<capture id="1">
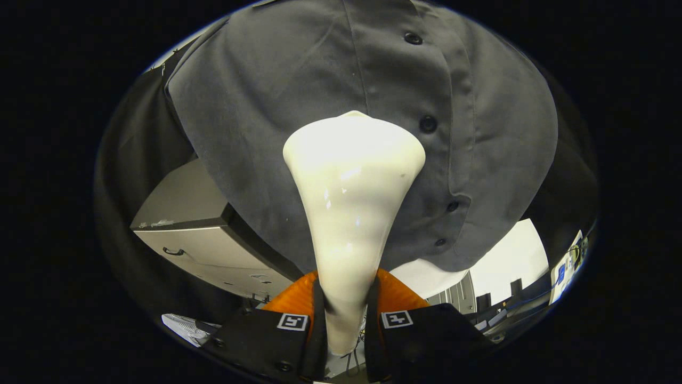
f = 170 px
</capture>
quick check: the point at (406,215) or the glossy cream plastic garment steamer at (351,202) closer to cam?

The glossy cream plastic garment steamer at (351,202)

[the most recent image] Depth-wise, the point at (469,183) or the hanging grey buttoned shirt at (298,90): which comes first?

The hanging grey buttoned shirt at (298,90)

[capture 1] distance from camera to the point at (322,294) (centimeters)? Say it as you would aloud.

Ten centimetres

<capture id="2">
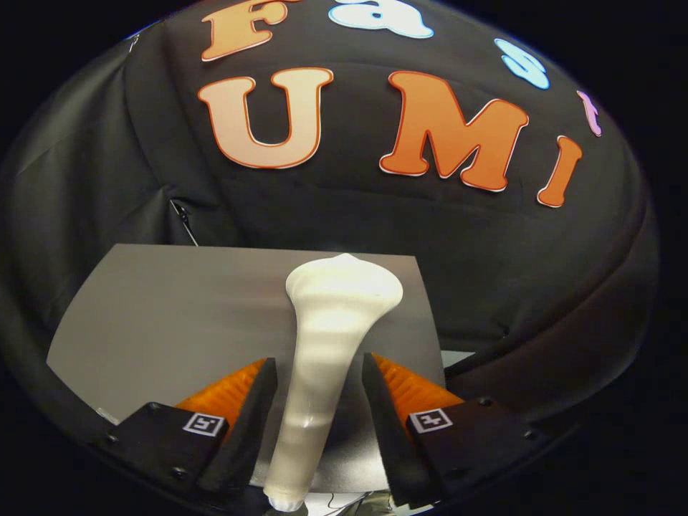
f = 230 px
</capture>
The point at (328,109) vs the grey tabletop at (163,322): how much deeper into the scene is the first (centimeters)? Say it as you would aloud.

Twenty-six centimetres

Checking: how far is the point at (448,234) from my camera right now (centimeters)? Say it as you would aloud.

Sixty-four centimetres

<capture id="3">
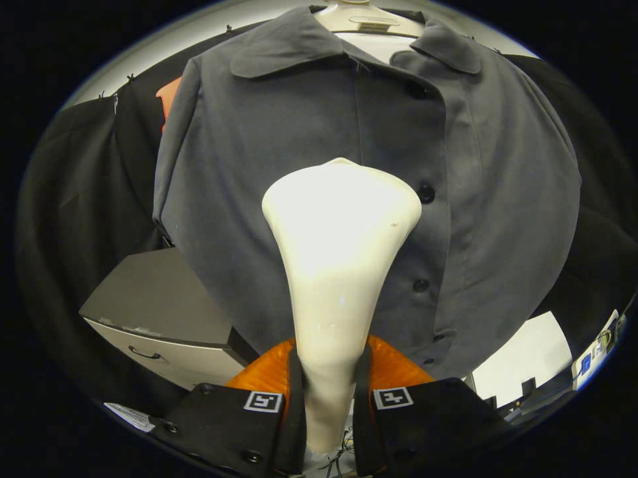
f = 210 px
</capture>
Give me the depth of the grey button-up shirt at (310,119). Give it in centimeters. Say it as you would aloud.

Thirteen centimetres

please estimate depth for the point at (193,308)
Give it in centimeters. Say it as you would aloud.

Twenty-eight centimetres

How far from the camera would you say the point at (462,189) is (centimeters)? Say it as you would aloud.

Thirteen centimetres

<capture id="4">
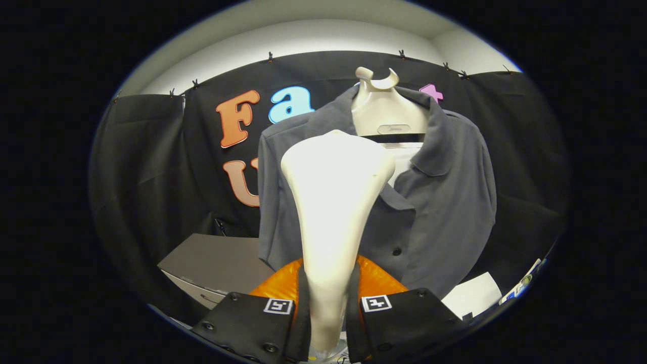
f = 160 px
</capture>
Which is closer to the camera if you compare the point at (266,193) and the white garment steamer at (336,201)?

The white garment steamer at (336,201)

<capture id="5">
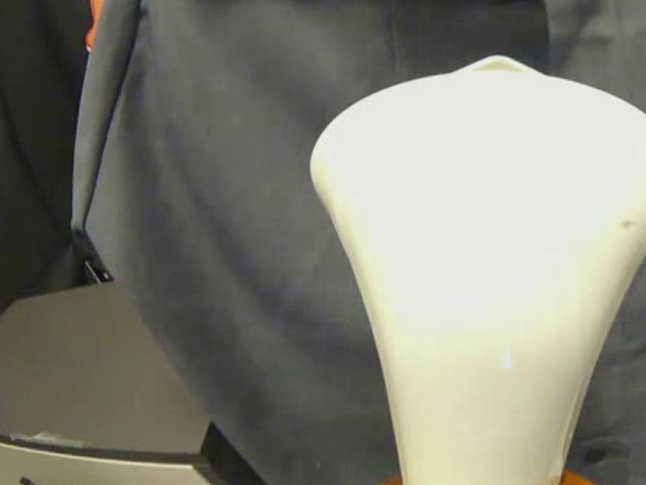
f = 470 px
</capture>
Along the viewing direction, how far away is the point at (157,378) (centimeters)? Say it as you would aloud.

Thirty-eight centimetres

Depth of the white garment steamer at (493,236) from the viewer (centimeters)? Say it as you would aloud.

Ten centimetres

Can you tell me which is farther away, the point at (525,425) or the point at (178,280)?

The point at (178,280)

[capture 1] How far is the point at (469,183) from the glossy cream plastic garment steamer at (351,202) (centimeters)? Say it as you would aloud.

Sixteen centimetres

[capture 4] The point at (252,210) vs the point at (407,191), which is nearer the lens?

The point at (407,191)

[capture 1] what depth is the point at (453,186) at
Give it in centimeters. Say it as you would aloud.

Sixteen centimetres

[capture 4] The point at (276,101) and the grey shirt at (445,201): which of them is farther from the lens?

The point at (276,101)

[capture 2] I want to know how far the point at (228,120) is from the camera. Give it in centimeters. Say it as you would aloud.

Forty-four centimetres

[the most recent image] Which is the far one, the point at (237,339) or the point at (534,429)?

The point at (237,339)

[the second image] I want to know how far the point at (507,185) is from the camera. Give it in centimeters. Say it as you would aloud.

Forty-eight centimetres

